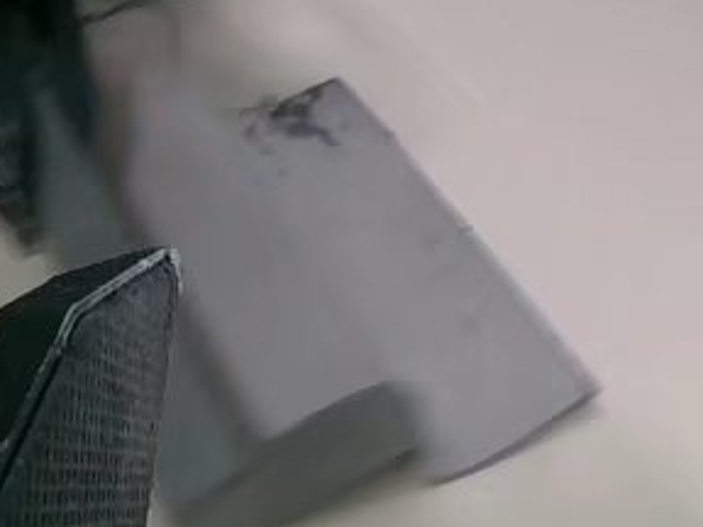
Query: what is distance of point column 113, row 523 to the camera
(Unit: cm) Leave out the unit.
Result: 8.2
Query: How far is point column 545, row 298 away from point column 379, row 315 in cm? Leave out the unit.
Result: 5.8
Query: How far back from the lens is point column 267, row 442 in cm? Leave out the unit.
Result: 20.7
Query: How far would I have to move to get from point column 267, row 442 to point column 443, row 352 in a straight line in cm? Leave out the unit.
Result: 7.8
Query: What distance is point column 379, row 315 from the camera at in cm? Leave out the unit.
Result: 27.6
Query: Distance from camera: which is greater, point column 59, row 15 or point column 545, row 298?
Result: point column 545, row 298
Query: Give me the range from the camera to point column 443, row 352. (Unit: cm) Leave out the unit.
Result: 27.0
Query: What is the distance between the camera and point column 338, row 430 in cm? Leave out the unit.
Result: 22.2
